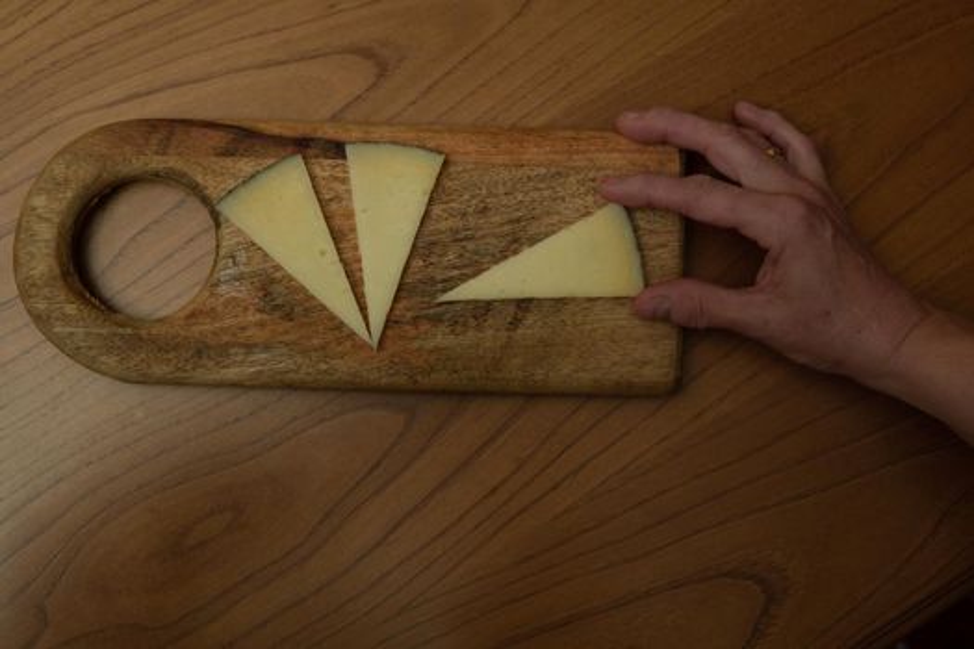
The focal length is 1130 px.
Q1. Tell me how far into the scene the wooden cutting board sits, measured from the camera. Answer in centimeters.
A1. Approx. 54.3 centimeters.

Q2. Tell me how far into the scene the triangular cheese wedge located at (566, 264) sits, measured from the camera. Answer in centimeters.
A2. Approx. 54.2 centimeters.

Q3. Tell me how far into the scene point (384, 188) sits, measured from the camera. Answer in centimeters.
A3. Approx. 54.2 centimeters.

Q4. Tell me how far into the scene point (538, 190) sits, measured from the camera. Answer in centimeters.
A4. Approx. 54.6 centimeters.

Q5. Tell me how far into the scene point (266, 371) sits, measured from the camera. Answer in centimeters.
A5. Approx. 54.3 centimeters.

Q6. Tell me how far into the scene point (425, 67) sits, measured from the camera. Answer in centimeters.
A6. Approx. 56.5 centimeters.

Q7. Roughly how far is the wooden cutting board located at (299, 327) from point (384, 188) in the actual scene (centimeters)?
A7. Approx. 7.8 centimeters.

